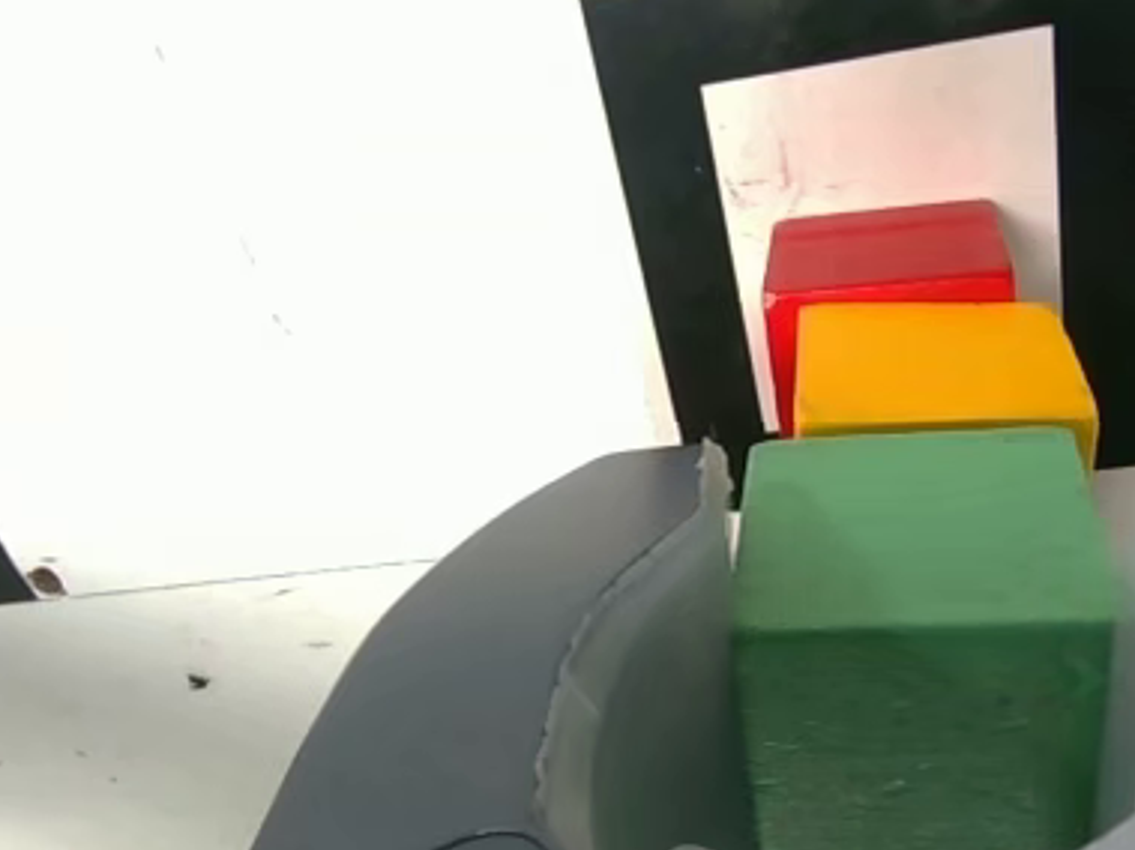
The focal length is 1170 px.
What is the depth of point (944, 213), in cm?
20.9
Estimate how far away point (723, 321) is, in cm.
23.2
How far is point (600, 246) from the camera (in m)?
0.225
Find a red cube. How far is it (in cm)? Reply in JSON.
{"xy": [902, 252], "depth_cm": 19.6}
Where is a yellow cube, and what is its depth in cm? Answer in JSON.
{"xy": [881, 369], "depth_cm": 16.7}
